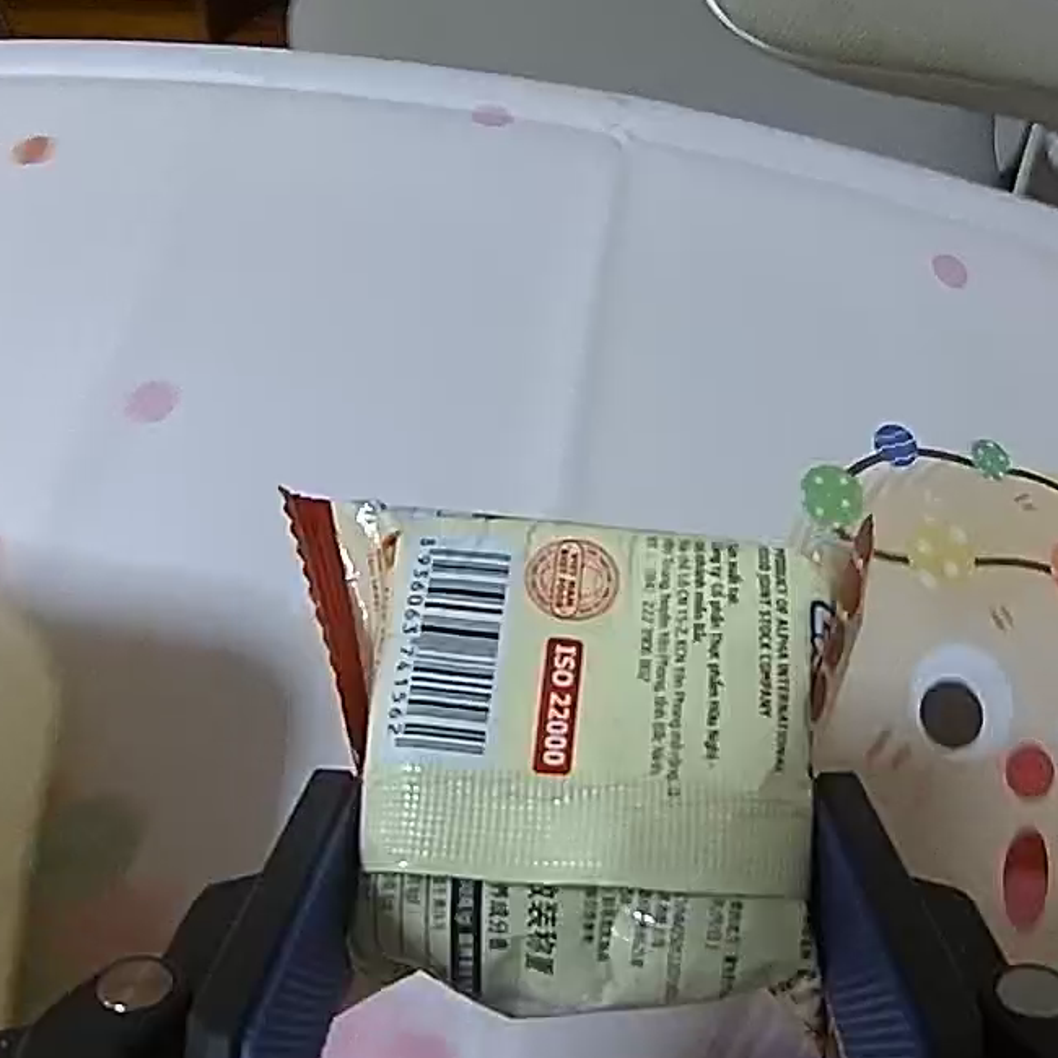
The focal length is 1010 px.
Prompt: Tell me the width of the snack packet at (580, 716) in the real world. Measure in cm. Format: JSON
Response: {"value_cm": 5.3}

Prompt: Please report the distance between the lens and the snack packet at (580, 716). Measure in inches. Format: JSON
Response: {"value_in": 4.5}

